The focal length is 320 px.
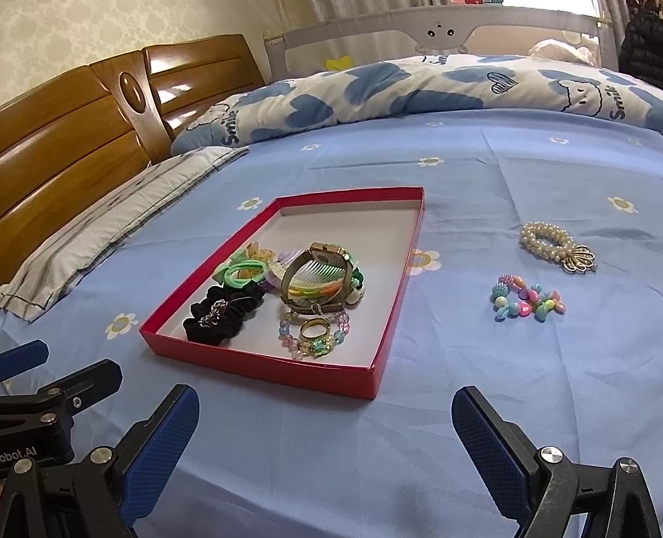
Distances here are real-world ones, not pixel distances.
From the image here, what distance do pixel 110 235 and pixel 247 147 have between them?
1.808 feet

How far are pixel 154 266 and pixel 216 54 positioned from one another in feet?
4.78

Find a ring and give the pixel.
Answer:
[315, 333]

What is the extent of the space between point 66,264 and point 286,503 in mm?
601

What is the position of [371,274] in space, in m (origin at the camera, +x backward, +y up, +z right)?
(-0.292, -0.005, 0.037)

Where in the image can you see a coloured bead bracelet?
(528,300)

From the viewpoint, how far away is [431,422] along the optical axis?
157 millimetres

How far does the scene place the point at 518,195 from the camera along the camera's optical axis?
365 millimetres

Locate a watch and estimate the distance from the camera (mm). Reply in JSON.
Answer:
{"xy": [316, 278], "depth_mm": 270}

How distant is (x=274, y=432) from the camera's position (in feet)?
0.56

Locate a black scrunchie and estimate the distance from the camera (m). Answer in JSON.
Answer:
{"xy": [222, 313], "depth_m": 0.259}

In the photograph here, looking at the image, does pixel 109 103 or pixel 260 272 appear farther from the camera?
pixel 109 103

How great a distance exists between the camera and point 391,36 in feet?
4.31

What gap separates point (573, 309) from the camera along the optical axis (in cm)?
19.9

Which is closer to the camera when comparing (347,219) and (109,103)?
(347,219)

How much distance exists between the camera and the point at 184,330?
0.28 metres

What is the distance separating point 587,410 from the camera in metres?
0.13

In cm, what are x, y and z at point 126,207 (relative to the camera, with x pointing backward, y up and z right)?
(-60.7, 14.7, -45.5)

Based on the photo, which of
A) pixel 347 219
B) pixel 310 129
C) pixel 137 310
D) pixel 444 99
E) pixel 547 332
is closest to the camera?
pixel 547 332

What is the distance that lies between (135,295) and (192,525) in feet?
1.04

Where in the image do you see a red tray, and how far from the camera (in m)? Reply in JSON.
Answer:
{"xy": [264, 364], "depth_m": 0.193}

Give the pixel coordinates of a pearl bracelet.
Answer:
(554, 245)

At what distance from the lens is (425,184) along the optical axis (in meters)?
0.45
